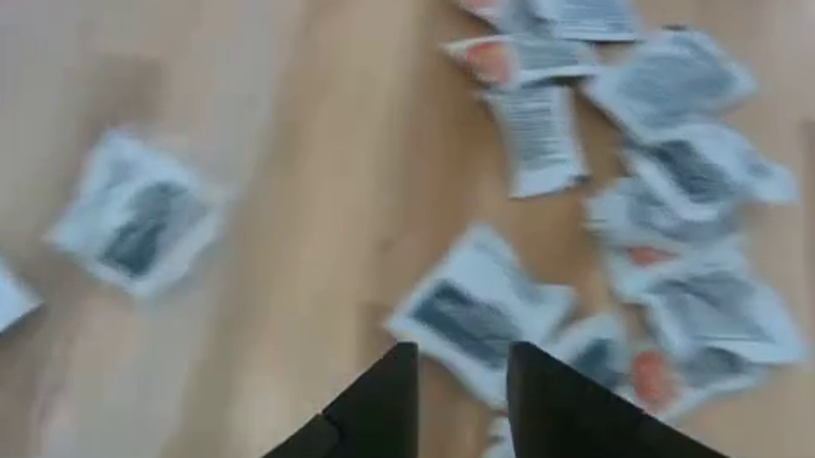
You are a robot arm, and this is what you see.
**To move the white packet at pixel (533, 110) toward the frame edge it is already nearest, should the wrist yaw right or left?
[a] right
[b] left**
[b] left

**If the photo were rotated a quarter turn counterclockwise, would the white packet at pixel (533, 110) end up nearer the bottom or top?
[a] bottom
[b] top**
[b] top

